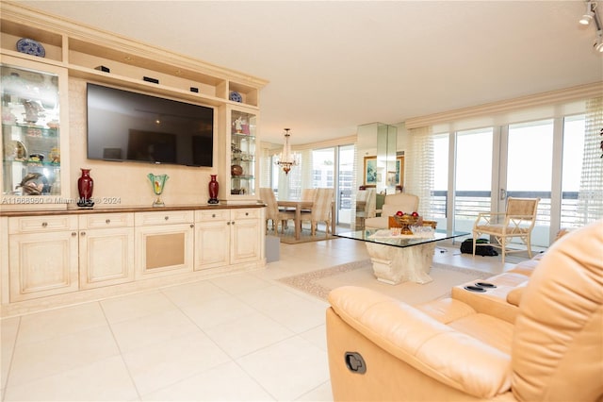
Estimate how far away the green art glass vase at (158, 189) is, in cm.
341.2
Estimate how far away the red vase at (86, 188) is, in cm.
289.3
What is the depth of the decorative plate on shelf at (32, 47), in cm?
262.1
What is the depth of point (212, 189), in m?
3.793
